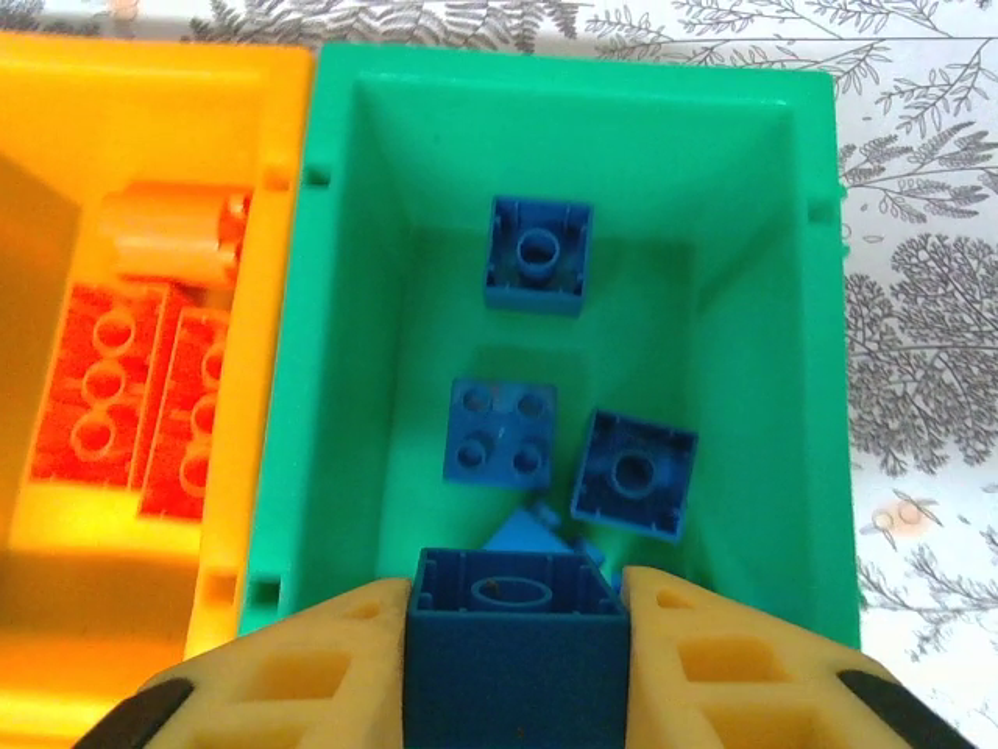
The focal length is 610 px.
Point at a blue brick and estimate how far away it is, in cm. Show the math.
Location: (518, 638)
Edges: (406, 649), (629, 649)
Size in the image = 629 − 406 = 223 px
Actual size ≈ 2.6 cm
Depth = focal length × actual size ÷ size in the image = 610 × 2.6 ÷ 223 = 7.1 cm
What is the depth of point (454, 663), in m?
0.07
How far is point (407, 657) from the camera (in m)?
0.07
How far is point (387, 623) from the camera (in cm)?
7.5
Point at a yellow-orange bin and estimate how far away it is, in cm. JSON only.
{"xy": [130, 139], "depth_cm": 16.8}
